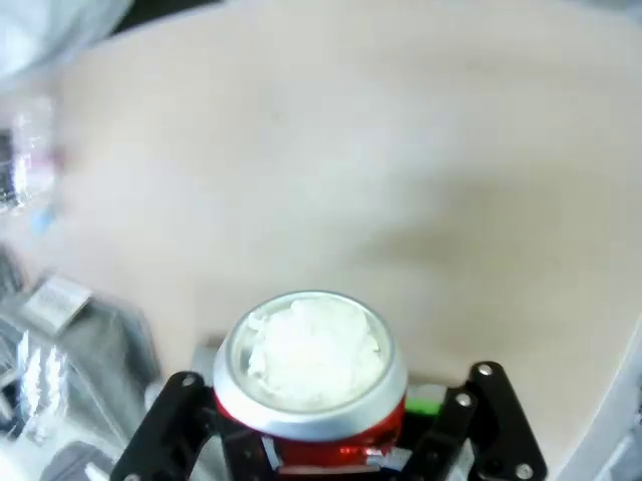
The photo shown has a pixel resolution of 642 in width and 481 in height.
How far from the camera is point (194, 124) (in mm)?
282

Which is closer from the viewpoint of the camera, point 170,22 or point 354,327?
point 354,327

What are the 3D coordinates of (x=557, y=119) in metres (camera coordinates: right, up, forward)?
(0.151, 0.082, 0.188)

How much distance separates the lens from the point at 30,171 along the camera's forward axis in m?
0.40

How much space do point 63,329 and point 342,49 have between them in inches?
16.40

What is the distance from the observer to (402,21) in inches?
7.97

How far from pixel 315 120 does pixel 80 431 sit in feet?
1.85

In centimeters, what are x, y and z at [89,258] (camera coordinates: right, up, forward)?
(-29.7, -1.4, 40.0)

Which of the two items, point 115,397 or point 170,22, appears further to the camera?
point 115,397

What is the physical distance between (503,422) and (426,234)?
0.17 m

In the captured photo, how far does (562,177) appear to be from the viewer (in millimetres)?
199

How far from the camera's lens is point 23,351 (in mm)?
445

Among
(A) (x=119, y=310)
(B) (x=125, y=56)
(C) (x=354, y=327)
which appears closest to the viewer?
(C) (x=354, y=327)

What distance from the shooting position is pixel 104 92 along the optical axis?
0.31 meters

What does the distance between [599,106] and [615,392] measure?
23.3cm

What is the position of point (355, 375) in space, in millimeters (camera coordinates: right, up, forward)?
(9, -33, 88)

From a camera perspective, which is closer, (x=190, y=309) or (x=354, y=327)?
(x=354, y=327)

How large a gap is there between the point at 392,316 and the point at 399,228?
7.0cm

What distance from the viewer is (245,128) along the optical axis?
10.51 inches

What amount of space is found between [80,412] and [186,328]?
0.33 metres

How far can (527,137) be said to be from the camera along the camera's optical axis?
0.20 m

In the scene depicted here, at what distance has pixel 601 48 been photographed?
15.9 cm

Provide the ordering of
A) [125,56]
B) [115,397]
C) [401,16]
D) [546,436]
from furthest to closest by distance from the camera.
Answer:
[115,397] → [125,56] → [546,436] → [401,16]
